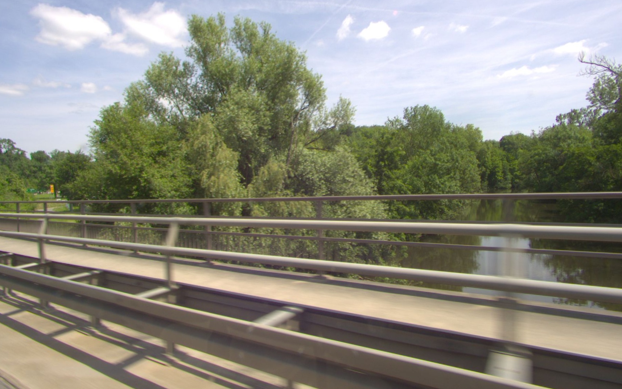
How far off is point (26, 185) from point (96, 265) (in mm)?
83612

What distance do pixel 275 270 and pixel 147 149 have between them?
36.9 ft

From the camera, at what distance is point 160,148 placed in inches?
688

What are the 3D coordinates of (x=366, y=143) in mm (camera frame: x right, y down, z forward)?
(5774, -5161, 37695)

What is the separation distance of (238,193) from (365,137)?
76.3 feet

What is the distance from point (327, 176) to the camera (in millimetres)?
20709

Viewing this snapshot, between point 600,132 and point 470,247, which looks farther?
point 600,132

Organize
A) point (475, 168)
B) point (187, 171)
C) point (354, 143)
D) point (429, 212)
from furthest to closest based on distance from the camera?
point (475, 168)
point (429, 212)
point (354, 143)
point (187, 171)

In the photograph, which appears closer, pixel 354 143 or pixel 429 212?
pixel 354 143

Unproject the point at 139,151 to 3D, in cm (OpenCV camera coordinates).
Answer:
(-861, -205, 1767)

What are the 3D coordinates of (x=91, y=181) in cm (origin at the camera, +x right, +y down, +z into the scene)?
(-1105, -63, 1770)

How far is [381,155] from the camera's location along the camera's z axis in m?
30.7

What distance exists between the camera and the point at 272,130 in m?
22.4

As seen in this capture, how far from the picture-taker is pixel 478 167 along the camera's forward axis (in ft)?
217

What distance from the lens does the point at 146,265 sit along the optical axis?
683 cm

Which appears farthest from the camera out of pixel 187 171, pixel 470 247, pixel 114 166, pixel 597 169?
pixel 597 169

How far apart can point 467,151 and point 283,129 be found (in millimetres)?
66824

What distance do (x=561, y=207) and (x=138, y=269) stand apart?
6670cm

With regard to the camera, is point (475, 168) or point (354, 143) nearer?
point (354, 143)

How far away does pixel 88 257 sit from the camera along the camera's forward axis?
26.0 feet

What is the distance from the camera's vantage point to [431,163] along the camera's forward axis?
44.3 metres

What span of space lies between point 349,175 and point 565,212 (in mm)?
52482

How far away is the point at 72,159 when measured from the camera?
78.7 m
